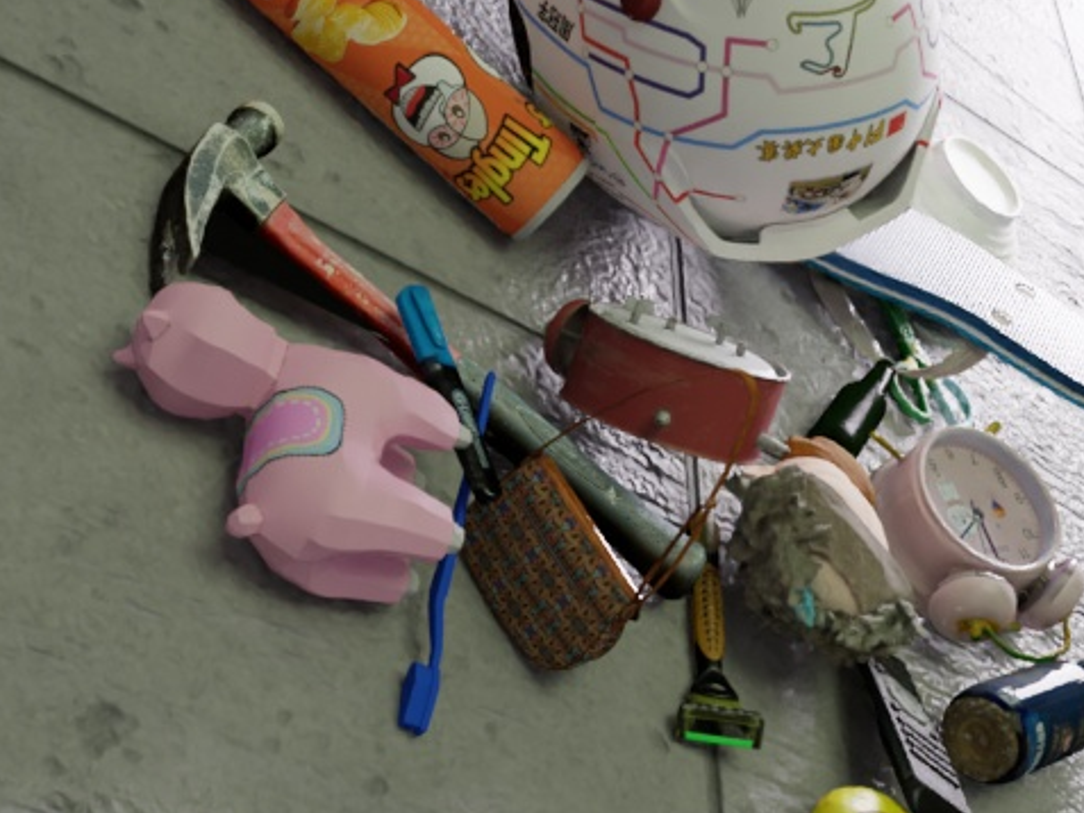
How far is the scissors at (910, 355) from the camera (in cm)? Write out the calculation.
Edge pixels: (878, 302), (962, 423)
Real size parallel to the image plane: about 9.7 cm
Size in the image = sqrt((962 - 878)^2 + (423 - 302)^2) = 147 px
Focal length: about 2090 px
Distance = focal length * real size / size in the image = 2090 * 9.7 / 147 = 137.9 cm
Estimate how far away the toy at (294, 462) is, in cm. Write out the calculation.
Edge pixels: (117, 349), (456, 551)
Real size parallel to the image plane: about 17.2 cm
Size in the image = sqrt((456 - 117)^2 + (551 - 349)^2) = 395 px
Distance = focal length * real size / size in the image = 2090 * 17.2 / 395 = 91.0 cm
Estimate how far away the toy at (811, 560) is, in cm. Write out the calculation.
Edge pixels: (823, 459), (823, 649)
Real size parallel to the image plane: about 10.1 cm
Size in the image = 649 - 459 = 190 px
Distance = focal length * real size / size in the image = 2090 * 10.1 / 190 = 111.1 cm
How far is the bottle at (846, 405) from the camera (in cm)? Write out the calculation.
Edge pixels: (889, 360), (834, 443)
Real size parallel to the image plane: about 6.0 cm
Size in the image = sqrt((889 - 834)^2 + (443 - 360)^2) = 100 px
Distance = focal length * real size / size in the image = 2090 * 6.0 / 100 = 125.4 cm
